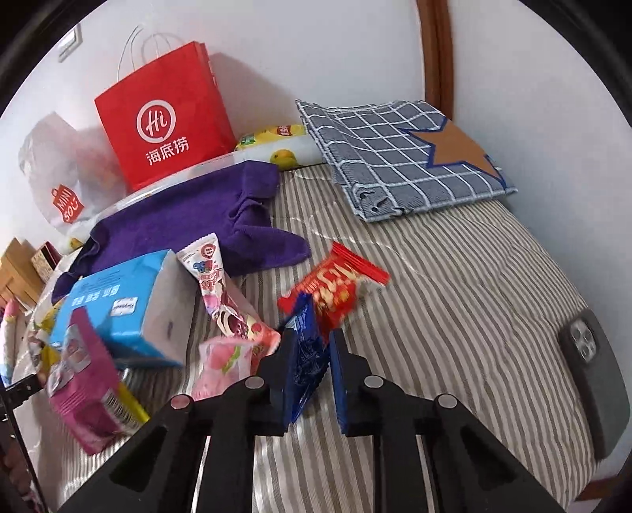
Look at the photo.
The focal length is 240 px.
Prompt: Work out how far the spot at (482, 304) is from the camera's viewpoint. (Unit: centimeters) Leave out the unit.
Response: 16

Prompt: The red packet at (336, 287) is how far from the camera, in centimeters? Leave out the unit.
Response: 17

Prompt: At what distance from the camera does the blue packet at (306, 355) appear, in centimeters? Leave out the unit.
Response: 13

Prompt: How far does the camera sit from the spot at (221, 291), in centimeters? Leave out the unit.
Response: 16

